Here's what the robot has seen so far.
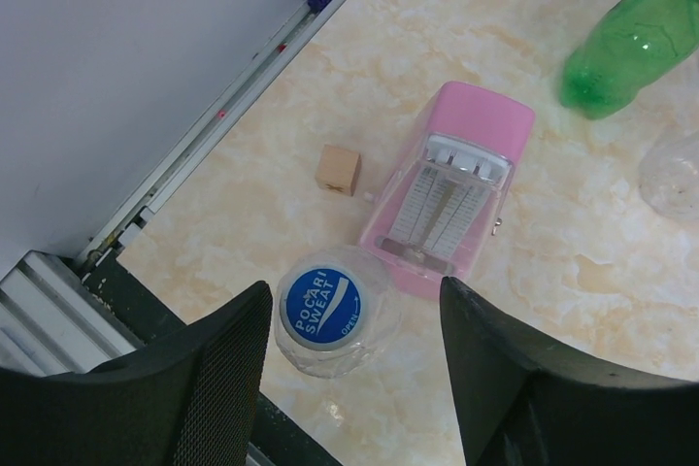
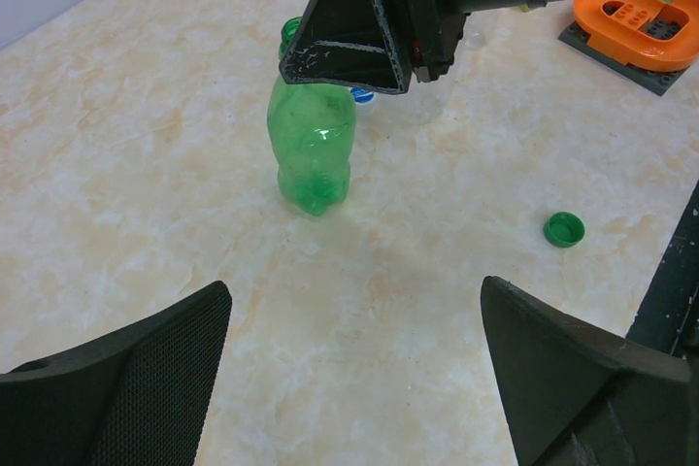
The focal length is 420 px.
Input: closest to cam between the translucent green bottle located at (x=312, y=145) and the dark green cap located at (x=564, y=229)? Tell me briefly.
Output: the translucent green bottle
